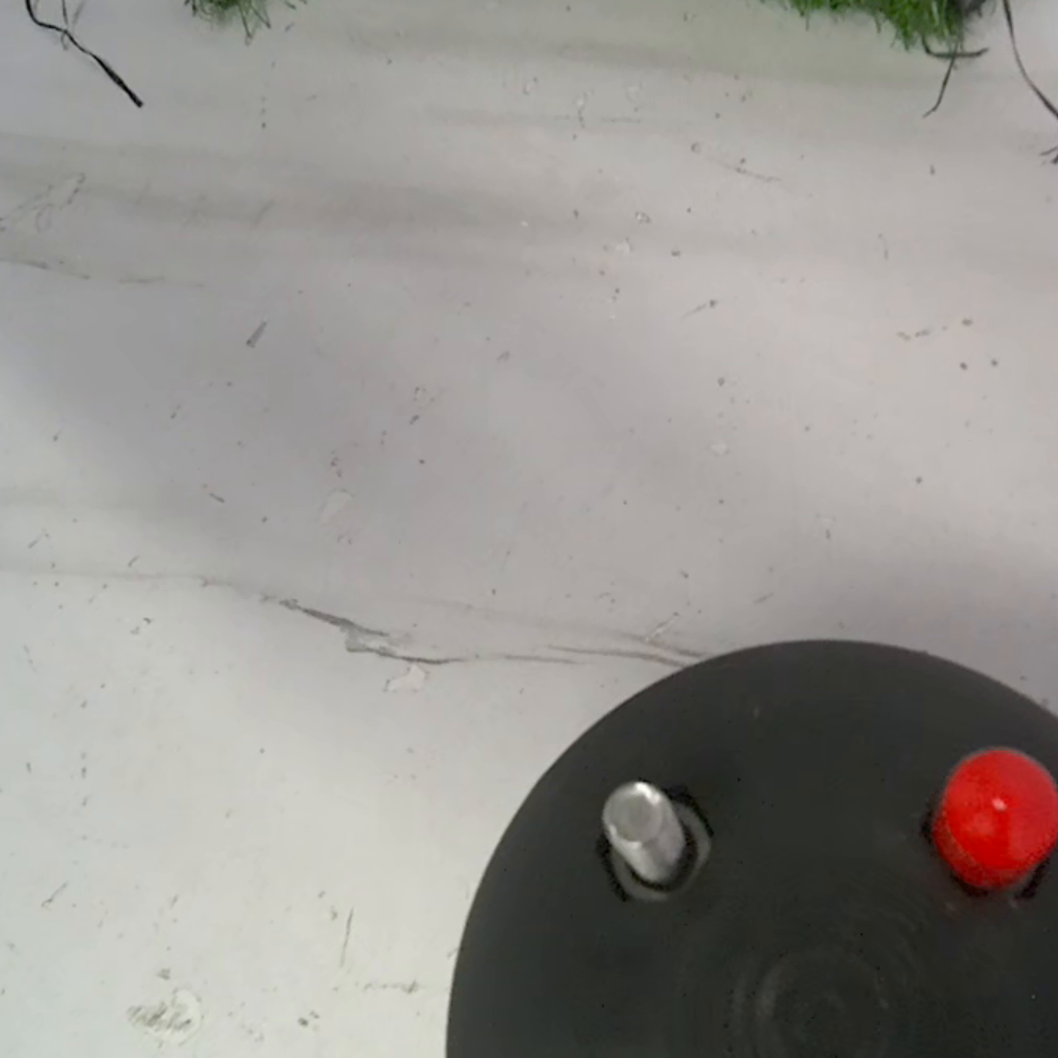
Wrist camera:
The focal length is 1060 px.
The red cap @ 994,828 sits 0.113 m from the camera.
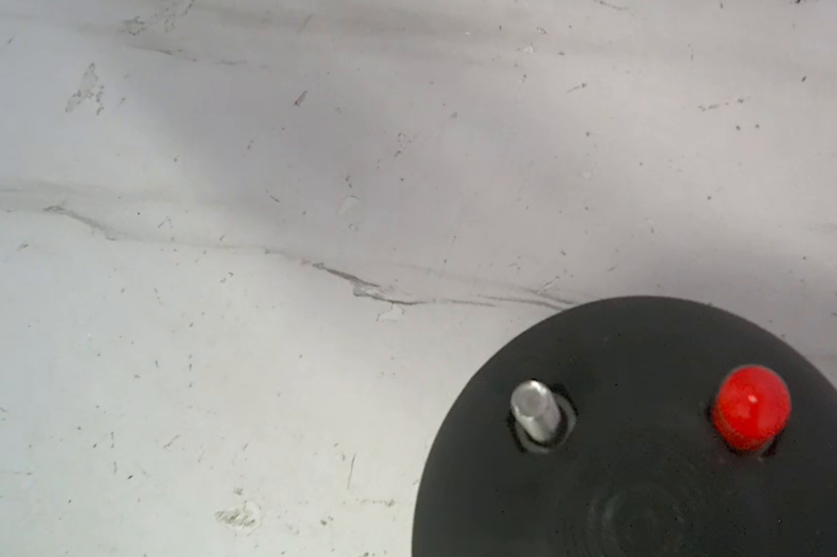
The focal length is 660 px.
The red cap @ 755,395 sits 0.114 m from the camera.
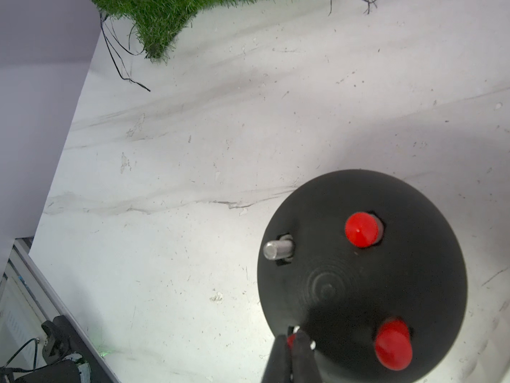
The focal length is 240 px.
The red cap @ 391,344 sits 0.083 m from the camera.
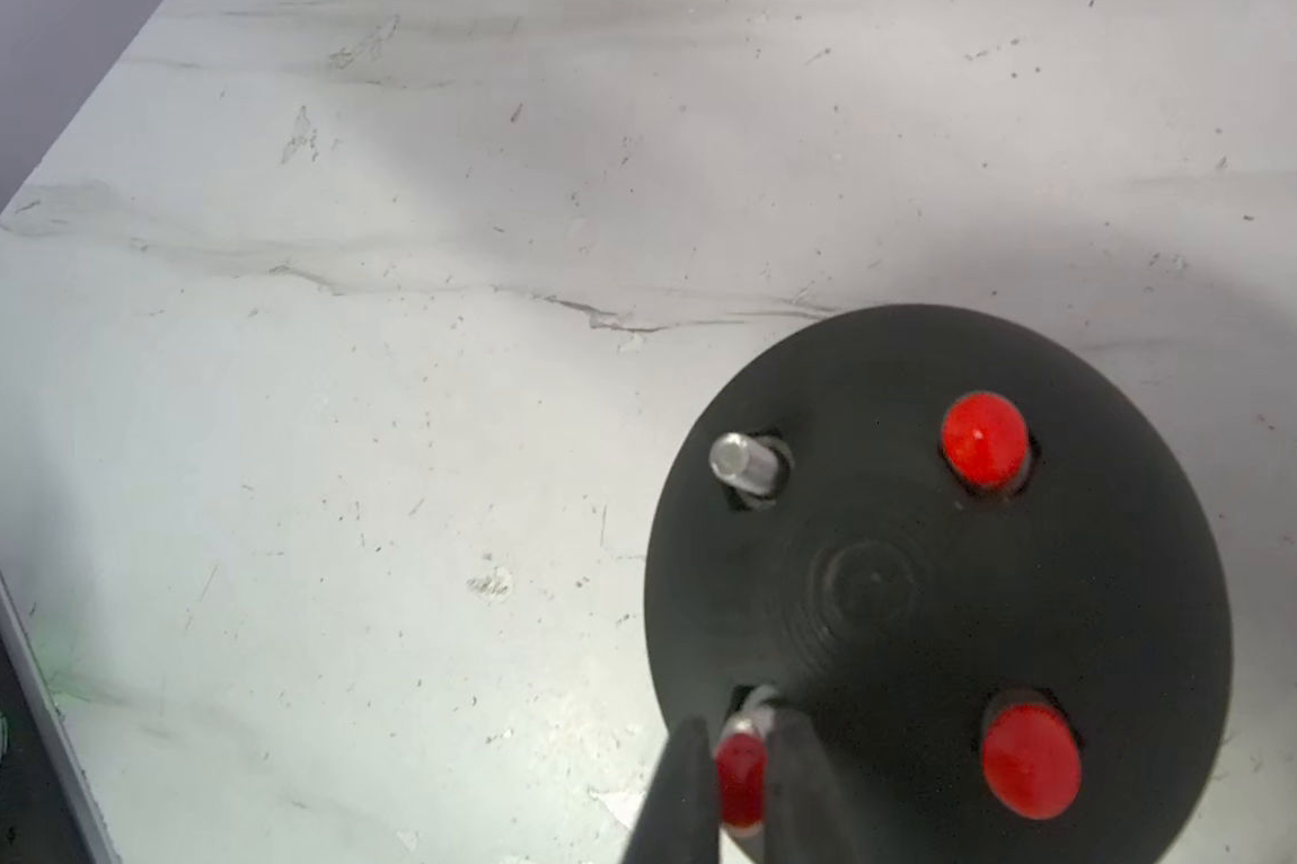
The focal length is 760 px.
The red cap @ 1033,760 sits 0.098 m from the camera.
